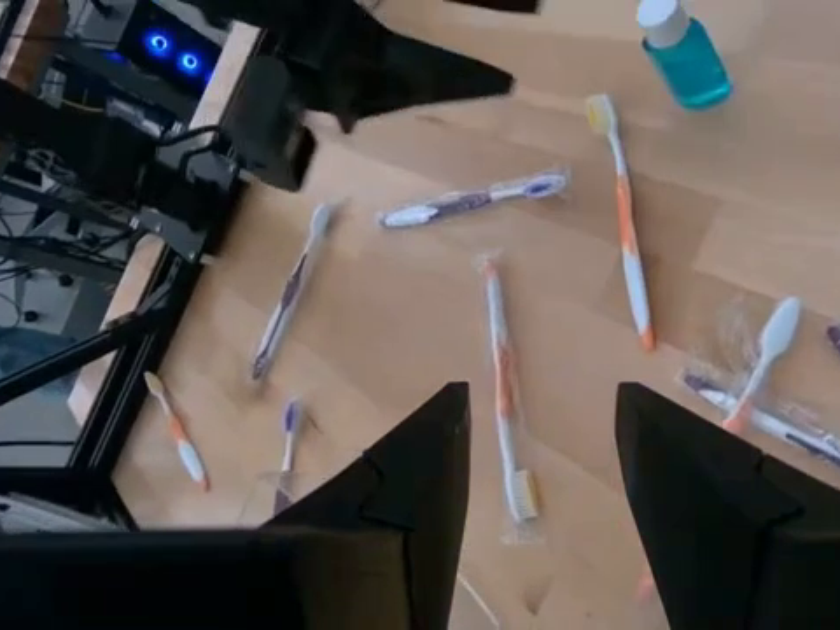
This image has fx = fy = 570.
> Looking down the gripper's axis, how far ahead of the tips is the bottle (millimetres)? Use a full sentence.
Moving straight along its axis, the tool tip reaches the level of the bottle after 240 mm.
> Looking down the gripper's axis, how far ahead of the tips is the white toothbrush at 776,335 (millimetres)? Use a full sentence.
Moving straight along its axis, the tool tip reaches the level of the white toothbrush at 776,335 after 171 mm.
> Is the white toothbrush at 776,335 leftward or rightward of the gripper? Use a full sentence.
Relative to the end effector, the white toothbrush at 776,335 falls on the right.
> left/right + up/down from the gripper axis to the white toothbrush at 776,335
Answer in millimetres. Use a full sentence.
Move the gripper 132 mm to the right and 58 mm down.
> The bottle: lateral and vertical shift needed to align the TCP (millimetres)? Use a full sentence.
Lining the jaws up with the bottle requires a translation of 88 mm to the right and 80 mm up.
